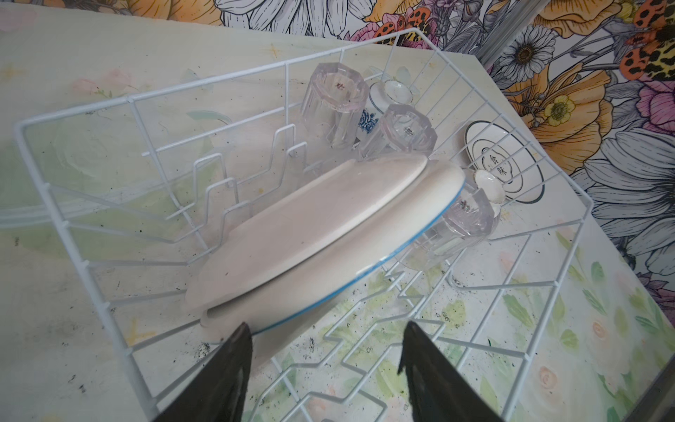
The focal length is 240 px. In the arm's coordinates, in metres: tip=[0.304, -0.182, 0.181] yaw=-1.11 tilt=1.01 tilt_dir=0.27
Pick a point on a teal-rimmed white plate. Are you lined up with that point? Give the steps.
Teal-rimmed white plate: at (365, 234)
Where the gripper would land if it went straight down: (279, 345)
Gap right in the picture ≈ 0.011 m
Gap up in the picture ≈ 0.035 m
Picture right, in the arm's axes = (cos(yaw), sin(yaw)) = (cos(-1.11), sin(-1.11)) = (0.445, -0.896)
Picture up, in the arm's axes = (-sin(yaw), cos(yaw)) = (0.896, 0.445)
Move = gap right · picture right + gap up · picture up = 0.011 · (0.445, -0.896) + 0.035 · (0.896, 0.445) = (0.036, 0.006) m
Goal = tip + move = (0.304, -0.182) + (0.036, 0.006) = (0.340, -0.176) m
Distance to move = √(0.036² + 0.006²) = 0.036 m
Lined up (within 0.02 m)? 0.036 ≥ 0.02, so no
